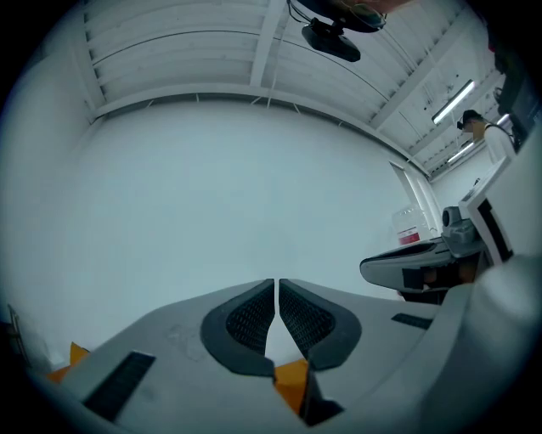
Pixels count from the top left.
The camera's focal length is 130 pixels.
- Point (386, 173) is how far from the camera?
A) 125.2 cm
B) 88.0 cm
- A
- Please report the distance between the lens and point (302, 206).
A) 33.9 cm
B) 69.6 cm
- B
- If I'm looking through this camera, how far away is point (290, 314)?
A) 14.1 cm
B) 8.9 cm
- B
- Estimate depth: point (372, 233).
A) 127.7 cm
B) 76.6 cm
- B
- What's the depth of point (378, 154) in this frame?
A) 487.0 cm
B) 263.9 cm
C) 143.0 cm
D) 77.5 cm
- C
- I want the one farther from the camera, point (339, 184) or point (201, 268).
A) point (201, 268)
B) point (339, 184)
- B
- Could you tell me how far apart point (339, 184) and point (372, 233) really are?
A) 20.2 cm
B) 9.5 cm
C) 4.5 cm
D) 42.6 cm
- D
